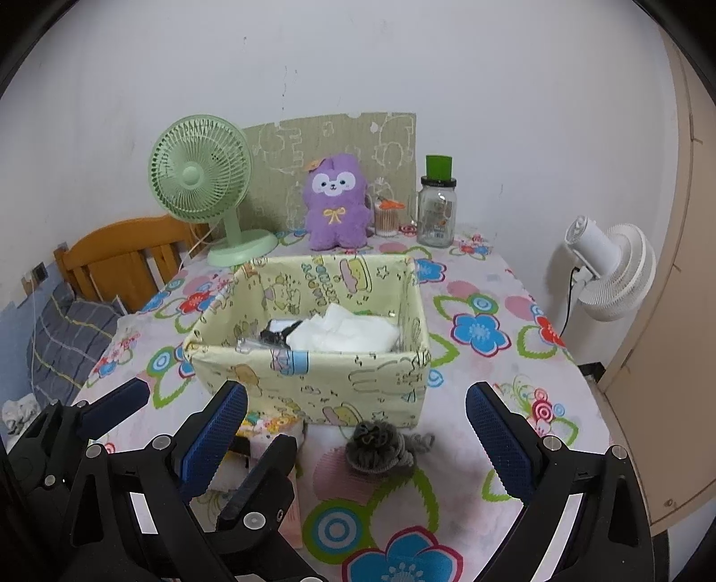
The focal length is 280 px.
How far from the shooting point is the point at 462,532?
144mm

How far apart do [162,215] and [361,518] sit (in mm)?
859

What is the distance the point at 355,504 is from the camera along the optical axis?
0.175 metres

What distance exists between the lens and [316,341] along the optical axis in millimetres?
238

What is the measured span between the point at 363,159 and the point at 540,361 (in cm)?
54.3

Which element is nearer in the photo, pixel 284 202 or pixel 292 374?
pixel 292 374

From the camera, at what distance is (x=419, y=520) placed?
15.9 centimetres

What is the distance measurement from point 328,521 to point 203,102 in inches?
32.41

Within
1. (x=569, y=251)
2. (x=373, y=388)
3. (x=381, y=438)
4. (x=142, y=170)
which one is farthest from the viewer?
(x=569, y=251)

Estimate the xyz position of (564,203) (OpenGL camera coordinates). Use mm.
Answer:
(590, 291, -574)

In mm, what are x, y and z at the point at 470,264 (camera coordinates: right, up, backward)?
(212, 77, -475)

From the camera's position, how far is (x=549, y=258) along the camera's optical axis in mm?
674

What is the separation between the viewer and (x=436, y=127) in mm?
515

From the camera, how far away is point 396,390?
0.194 metres

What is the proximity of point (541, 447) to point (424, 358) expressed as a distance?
114 millimetres

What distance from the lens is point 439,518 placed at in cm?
15.8

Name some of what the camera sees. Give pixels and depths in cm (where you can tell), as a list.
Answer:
- white folded cloth (344,333): 24.9 cm
- white fan (612,269)
- purple plush (335,201): 51.9 cm
- yellow cartoon-print fabric basket (313,380): 19.2 cm

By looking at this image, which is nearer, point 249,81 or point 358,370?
point 358,370
